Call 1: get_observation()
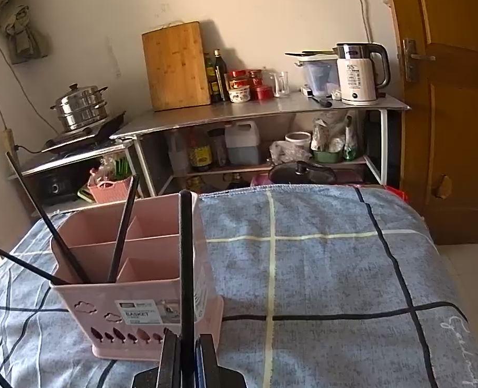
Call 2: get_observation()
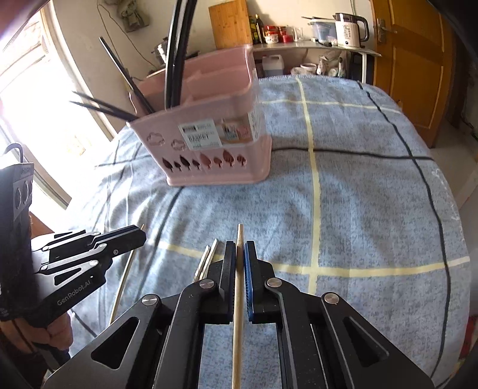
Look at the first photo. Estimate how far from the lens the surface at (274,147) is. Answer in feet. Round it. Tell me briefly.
The depth is 5 ft.
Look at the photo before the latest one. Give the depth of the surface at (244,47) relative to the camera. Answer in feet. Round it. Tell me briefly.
Estimated at 5 ft.
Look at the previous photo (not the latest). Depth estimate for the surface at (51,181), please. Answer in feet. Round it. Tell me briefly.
I'd say 5 ft.
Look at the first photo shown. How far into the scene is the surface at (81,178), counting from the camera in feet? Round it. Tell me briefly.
Around 5 ft.
